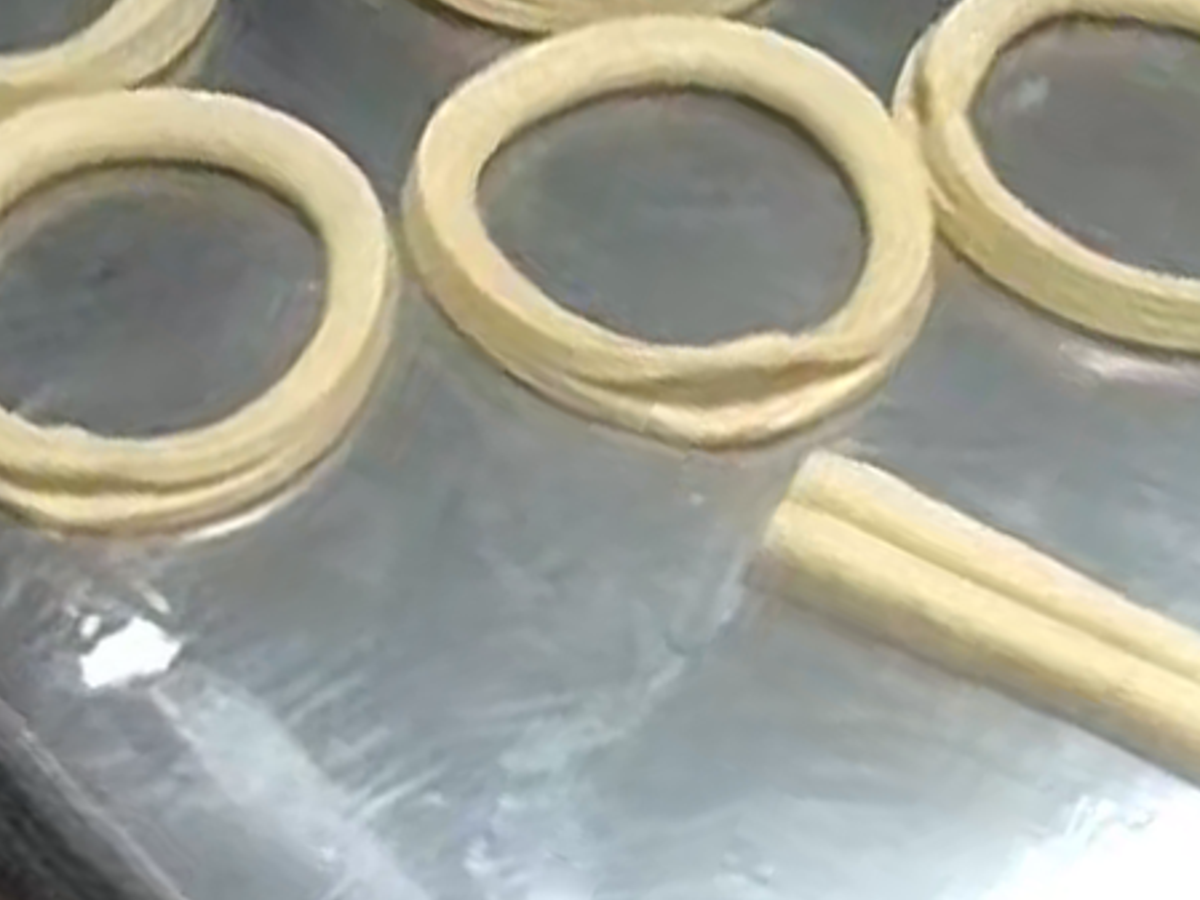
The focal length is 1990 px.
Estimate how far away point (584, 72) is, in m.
0.532
